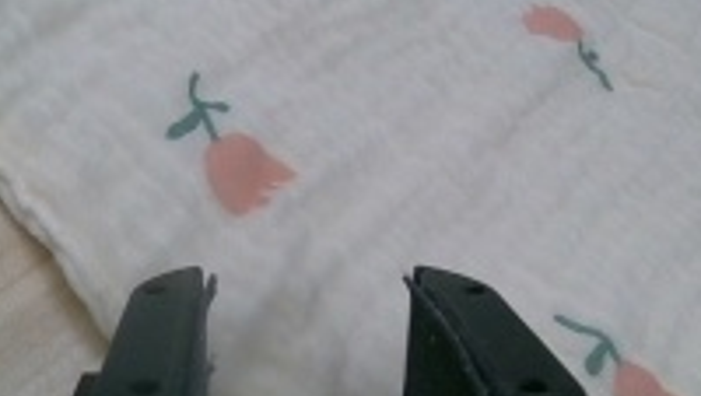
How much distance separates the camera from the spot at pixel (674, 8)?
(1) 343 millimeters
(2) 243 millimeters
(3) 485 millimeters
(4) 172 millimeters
2
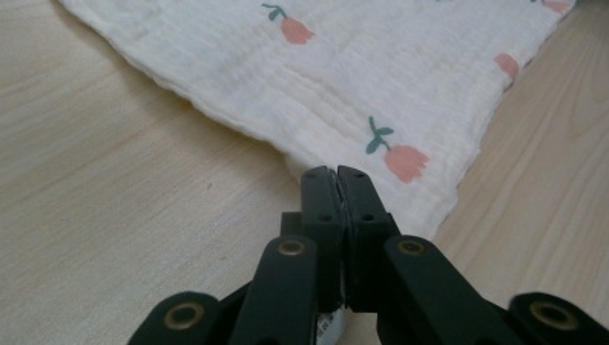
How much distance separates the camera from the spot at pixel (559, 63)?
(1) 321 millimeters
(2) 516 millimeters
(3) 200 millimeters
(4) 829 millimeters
3
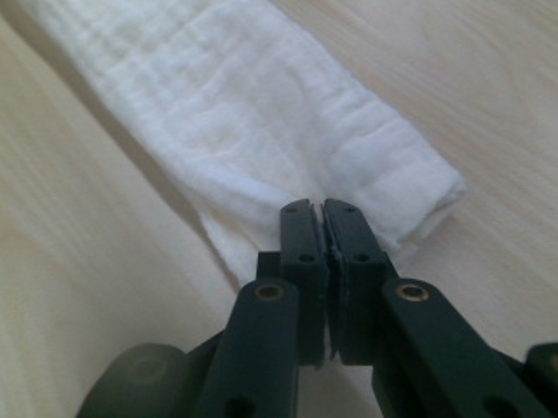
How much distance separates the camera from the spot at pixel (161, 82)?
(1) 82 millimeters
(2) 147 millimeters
2
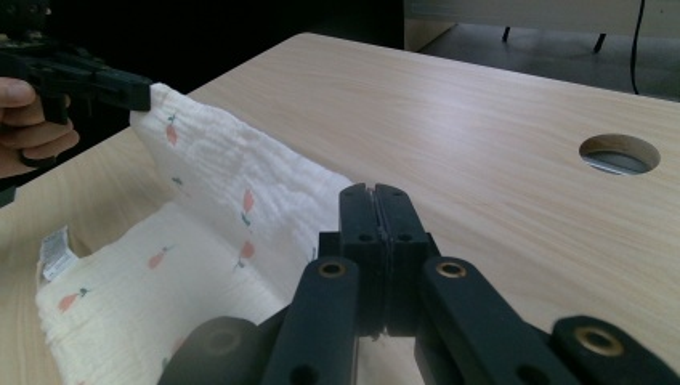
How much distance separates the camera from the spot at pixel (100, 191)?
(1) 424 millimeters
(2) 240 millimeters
1
